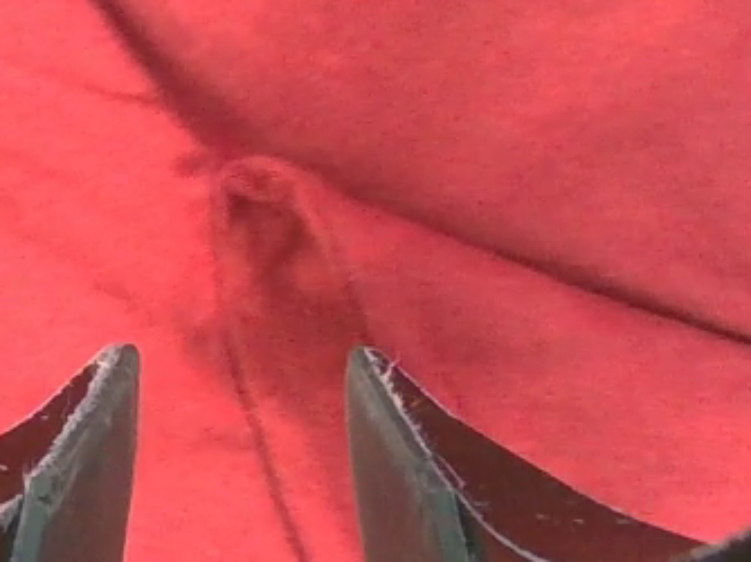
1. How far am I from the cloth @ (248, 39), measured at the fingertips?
6.5 cm from the fingertips.
